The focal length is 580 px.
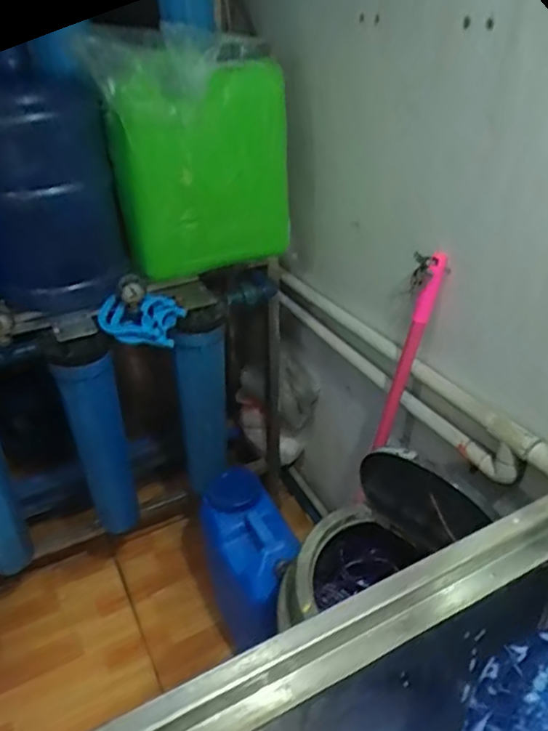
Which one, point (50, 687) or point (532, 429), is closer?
point (532, 429)

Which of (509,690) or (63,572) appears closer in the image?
(509,690)

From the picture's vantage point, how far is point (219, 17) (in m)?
1.386

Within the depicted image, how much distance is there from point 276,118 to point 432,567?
3.104 feet

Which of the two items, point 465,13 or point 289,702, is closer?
point 289,702

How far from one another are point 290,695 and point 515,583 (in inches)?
10.63

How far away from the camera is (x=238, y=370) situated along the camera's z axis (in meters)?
1.658

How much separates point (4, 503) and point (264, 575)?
588 mm

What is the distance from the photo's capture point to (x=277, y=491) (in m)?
1.826

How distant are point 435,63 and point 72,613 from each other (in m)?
1.599

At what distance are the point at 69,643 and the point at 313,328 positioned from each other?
3.306ft

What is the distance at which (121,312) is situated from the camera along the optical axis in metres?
1.217

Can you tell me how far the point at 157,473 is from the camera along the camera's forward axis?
1.885 meters

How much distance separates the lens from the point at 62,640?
1469 millimetres

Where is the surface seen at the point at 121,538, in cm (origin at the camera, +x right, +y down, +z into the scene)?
(-43.6, 49.2, 166.5)

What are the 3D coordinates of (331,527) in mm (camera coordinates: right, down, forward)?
(100, 281, 1012)

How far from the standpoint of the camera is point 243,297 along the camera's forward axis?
1.290m

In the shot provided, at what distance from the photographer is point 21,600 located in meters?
1.593

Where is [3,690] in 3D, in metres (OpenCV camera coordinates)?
(-0.643, 0.774, 1.390)

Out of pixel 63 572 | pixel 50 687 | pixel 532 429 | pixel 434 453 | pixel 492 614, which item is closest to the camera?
pixel 492 614

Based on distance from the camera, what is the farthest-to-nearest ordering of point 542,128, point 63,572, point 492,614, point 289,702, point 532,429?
1. point 63,572
2. point 532,429
3. point 542,128
4. point 492,614
5. point 289,702

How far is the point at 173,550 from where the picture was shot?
1709 mm

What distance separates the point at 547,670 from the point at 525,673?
19mm
